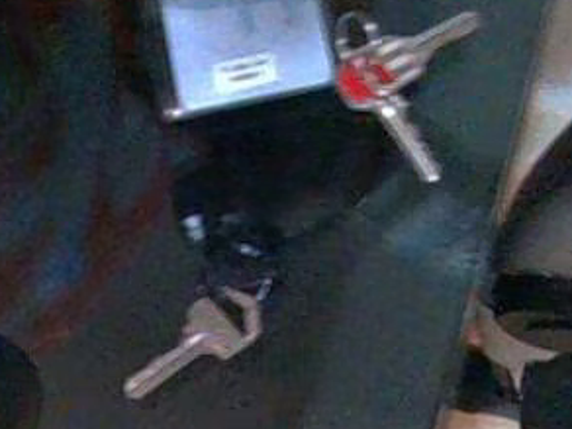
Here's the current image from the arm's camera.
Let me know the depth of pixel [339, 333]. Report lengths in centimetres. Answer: Estimated at 25.6 centimetres.
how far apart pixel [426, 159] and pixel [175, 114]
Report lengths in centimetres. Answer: Best guess: 8.5 centimetres.
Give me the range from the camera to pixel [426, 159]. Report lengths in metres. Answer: Depth: 0.266 metres.
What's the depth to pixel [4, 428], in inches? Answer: It's 3.4 inches away.
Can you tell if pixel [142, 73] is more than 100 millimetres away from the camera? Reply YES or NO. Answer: YES
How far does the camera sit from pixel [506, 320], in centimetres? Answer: Roughly 52.8 centimetres.
